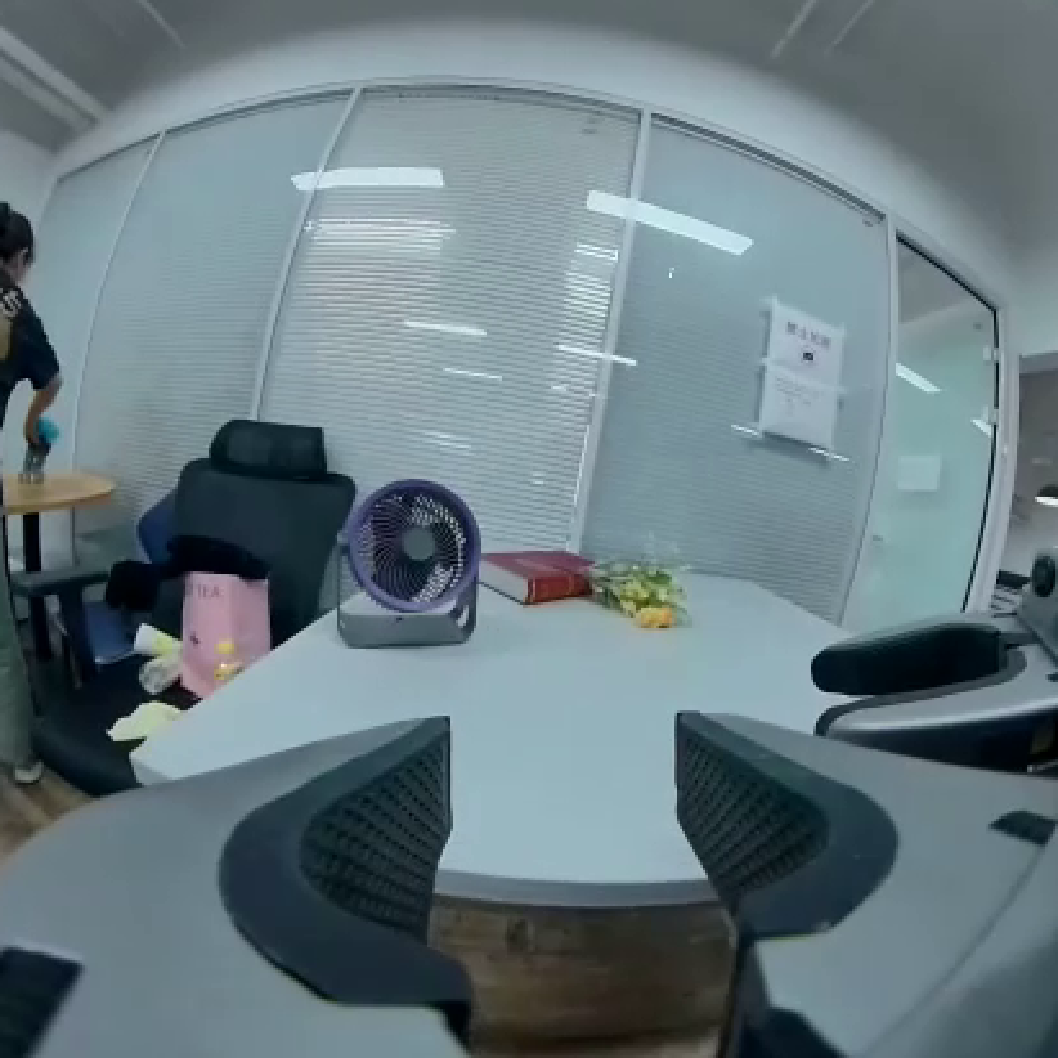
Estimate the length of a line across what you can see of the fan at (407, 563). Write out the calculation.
Actual span ≈ 15.3 cm
Opposite edges: (343, 563), (477, 563)
Apparent span = 477 − 343 = 134 px
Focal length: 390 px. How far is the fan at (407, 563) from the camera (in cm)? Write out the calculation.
Depth = focal length × actual span ÷ apparent span = 390 × 15.3 ÷ 134 = 44.5 cm
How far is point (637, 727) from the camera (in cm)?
35.7
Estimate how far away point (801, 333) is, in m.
1.175
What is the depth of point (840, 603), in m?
1.348
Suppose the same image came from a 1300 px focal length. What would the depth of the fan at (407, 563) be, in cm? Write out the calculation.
Depth = focal length × actual span ÷ apparent span = 1300 × 15.3 ÷ 134 = 148.4 cm
